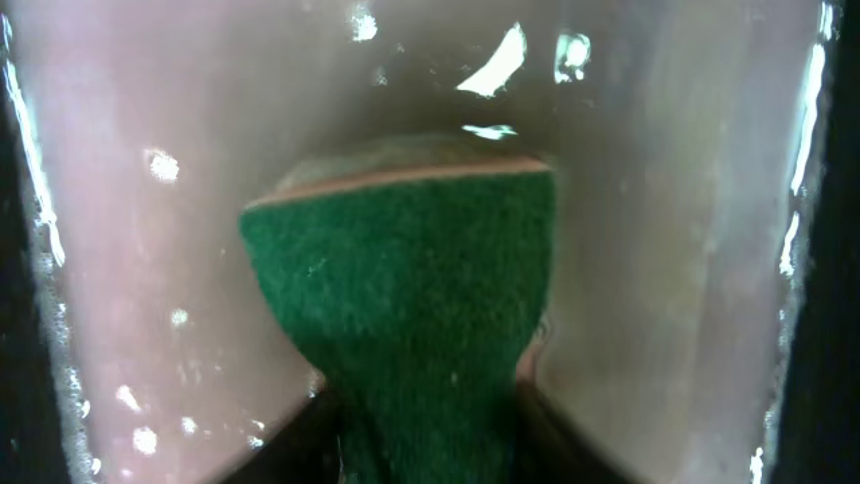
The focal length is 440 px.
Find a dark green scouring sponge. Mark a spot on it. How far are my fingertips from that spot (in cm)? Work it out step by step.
Where the fingertips would meet: pixel (425, 400), depth ≈ 9.5 cm
Dark green scouring sponge: pixel (401, 264), depth ≈ 7.4 cm
Ahead = object depth - fingertip depth = 7.4 - 9.5 = -2.1 cm
Right of the fingertips ≈ -0.4 cm
Down from the fingertips ≈ -3.1 cm
Straight-line distance = sqrt(ahead^2 + right^2 + down^2) = sqrt((-2.1)^2 + (-0.4)^2 + (-3.1)^2) = 3.8 cm
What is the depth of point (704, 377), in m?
0.10
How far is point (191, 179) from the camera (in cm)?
9.6
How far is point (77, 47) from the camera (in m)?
0.09
